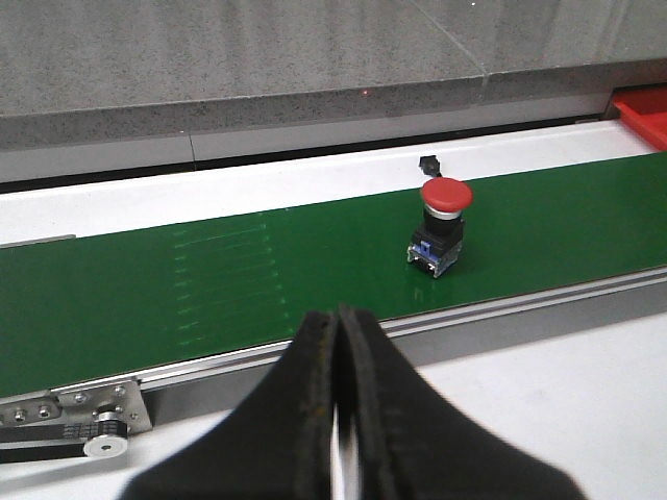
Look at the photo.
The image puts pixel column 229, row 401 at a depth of 405 millimetres.
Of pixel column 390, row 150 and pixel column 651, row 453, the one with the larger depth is pixel column 390, row 150.
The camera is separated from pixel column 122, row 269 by 417 millimetres.
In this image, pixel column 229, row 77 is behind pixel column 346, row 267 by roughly 193 millimetres.
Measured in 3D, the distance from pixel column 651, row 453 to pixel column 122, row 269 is 432 millimetres.
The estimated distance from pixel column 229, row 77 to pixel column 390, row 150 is 226 millimetres.
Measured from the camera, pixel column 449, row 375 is 431 millimetres away.
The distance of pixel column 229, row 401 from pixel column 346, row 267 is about 141 millimetres.
